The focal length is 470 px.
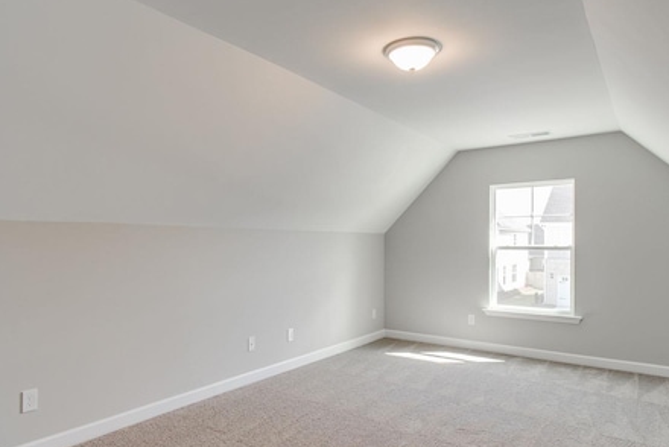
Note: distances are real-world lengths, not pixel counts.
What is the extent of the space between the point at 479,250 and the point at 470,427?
9.06 feet

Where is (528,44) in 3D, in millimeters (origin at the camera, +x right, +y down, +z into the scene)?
(1099, -1010, 2841)

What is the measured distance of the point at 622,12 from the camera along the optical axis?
2096 mm

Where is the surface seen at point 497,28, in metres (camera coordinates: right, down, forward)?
(0.86, -1.02, 2.63)

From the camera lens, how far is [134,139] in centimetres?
282

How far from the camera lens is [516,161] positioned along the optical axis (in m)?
5.59

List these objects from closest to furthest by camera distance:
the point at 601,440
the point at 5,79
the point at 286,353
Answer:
1. the point at 5,79
2. the point at 601,440
3. the point at 286,353

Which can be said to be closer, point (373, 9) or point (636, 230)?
point (373, 9)

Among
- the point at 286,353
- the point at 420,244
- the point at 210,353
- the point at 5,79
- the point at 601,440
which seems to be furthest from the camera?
the point at 420,244

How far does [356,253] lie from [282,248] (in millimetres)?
1445

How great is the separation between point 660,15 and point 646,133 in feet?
8.71

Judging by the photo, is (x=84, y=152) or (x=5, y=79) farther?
(x=84, y=152)

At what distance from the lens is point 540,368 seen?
4.96 meters

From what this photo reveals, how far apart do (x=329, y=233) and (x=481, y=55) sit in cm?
287

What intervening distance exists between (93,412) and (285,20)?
2746 millimetres

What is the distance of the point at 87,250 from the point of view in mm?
3074

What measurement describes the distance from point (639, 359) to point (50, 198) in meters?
5.40

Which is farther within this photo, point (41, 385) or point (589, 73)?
point (589, 73)

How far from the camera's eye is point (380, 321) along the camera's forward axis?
6.37 metres

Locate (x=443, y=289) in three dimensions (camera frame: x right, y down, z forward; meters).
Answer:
(1.36, 0.84, 5.99)

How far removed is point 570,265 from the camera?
17.3 ft

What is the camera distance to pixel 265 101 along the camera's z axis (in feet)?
10.6

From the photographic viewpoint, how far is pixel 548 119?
447 centimetres
